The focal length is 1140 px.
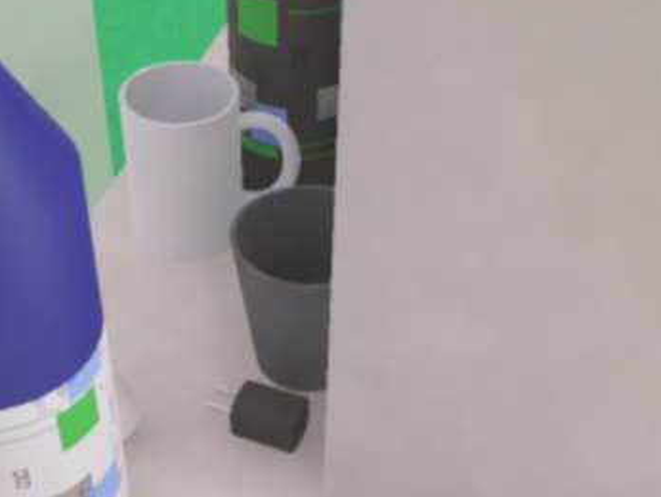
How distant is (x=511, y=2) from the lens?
0.35 meters

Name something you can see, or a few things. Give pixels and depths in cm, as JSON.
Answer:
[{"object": "charger", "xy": [264, 415], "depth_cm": 59.3}, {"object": "mug", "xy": [190, 157], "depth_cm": 67.0}, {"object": "cup", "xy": [285, 310], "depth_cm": 58.8}]

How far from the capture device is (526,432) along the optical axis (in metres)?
0.46

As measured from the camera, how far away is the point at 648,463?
439mm

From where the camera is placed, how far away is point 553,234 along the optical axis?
39.8 cm

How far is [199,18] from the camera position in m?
2.69

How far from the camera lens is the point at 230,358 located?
2.164ft

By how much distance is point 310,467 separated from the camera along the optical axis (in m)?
0.60

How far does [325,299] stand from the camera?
22.83 inches

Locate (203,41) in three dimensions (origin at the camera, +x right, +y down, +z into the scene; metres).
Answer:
(-0.290, -0.474, 2.609)

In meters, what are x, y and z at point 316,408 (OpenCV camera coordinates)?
(-0.008, 0.089, 0.633)
